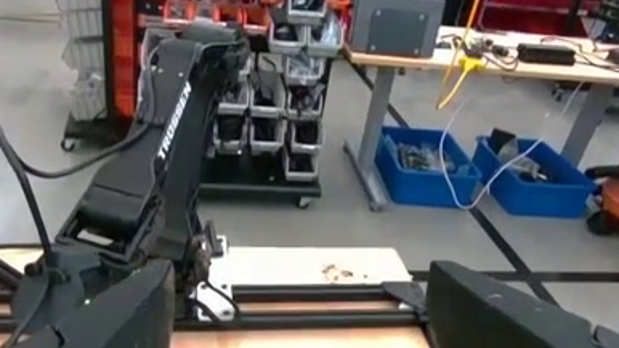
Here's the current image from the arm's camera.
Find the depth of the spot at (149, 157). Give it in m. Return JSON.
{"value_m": 0.497}
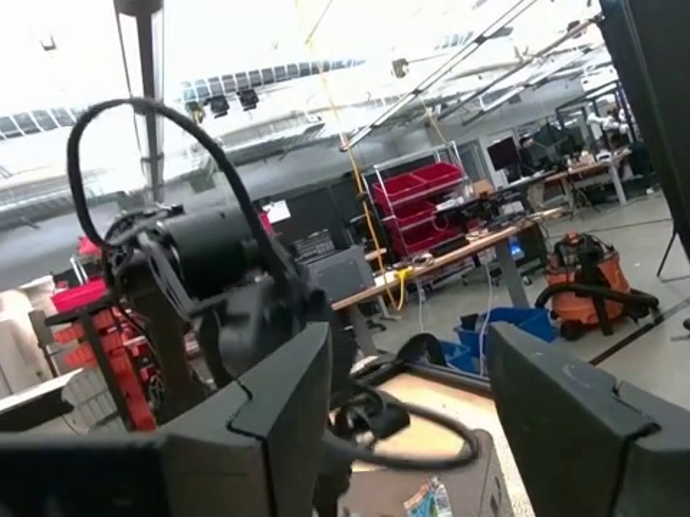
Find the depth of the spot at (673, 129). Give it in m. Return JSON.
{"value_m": 1.980}
